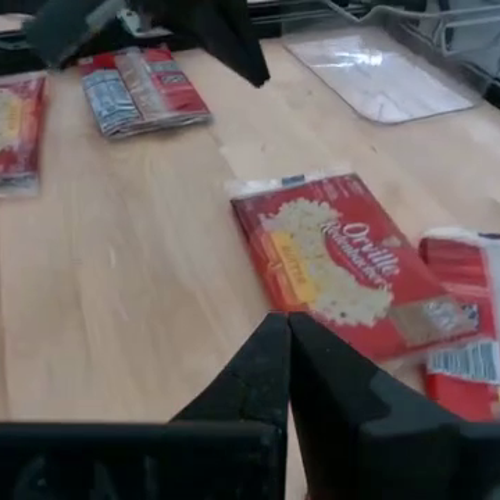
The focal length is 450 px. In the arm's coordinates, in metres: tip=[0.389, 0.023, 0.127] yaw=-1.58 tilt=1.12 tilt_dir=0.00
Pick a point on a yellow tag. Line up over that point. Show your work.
Yellow tag: pixel (303, 286)
Spot straight below the gripper: (271, 495)
Error right in the image ≈ 0.026 m
Error up in the image ≈ 0.116 m
Image right, in the arm's axes = (cos(yaw), sin(yaw)) = (cos(-1.58), sin(-1.58)) = (-0.009, -1.000)
Image up, in the arm's axes = (-sin(yaw), cos(yaw)) = (1.000, -0.009)
Move = error right × image right + error up × image up = 0.026 × (-0.009, -1.000) + 0.116 × (1.000, -0.009) = (0.116, -0.027) m
Target = tip + move = (0.389, 0.023) + (0.116, -0.027) = (0.505, -0.004) m
Length of the move = √(0.116² + (-0.027)²) = 0.119 m
Lined up already (within 0.02 m)? 0.119 ≥ 0.02, so no
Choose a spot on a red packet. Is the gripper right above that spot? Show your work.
Red packet: pixel (340, 268)
Spot straight below the gripper: (271, 495)
Error right in the image ≈ 0.052 m
Error up in the image ≈ 0.131 m
Image right, in the arm's axes = (cos(yaw), sin(yaw)) = (cos(-1.58), sin(-1.58)) = (-0.009, -1.000)
Image up, in the arm's axes = (-sin(yaw), cos(yaw)) = (1.000, -0.009)
Move = error right × image right + error up × image up = 0.052 × (-0.009, -1.000) + 0.131 × (1.000, -0.009) = (0.131, -0.053) m
Target = tip + move = (0.389, 0.023) + (0.131, -0.053) = (0.520, -0.030) m
Length of the move = √(0.131² + (-0.053)²) = 0.141 m
Lined up (within 0.02 m)? 0.141 ≥ 0.02, so no
